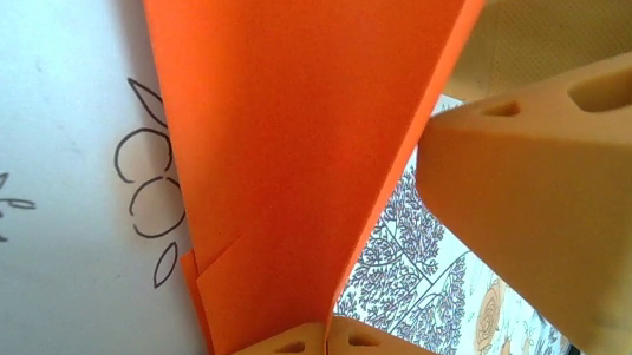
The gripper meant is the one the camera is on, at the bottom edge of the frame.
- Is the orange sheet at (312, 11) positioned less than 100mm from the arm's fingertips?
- yes
